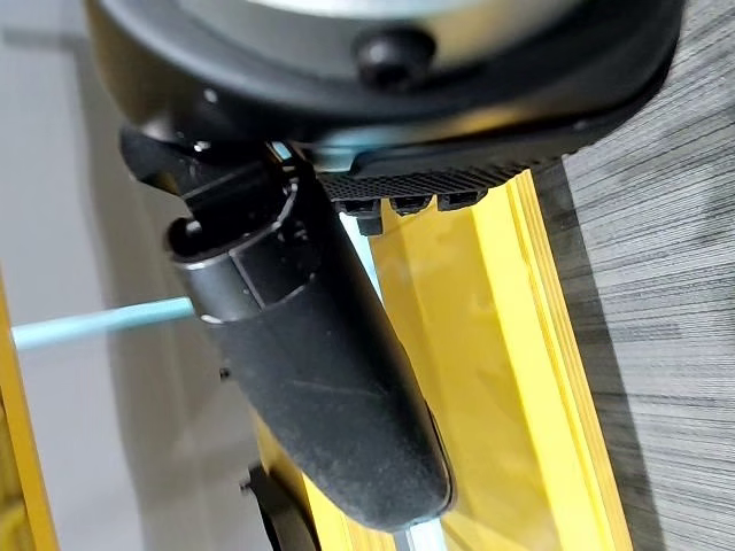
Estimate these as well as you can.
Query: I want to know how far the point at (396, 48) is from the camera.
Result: 1.7 in
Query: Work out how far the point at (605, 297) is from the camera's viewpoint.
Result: 25.6 in
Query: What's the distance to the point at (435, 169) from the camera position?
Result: 2.6 in
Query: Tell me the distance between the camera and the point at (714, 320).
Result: 20.6 in
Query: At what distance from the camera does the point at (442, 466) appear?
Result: 3.3 in
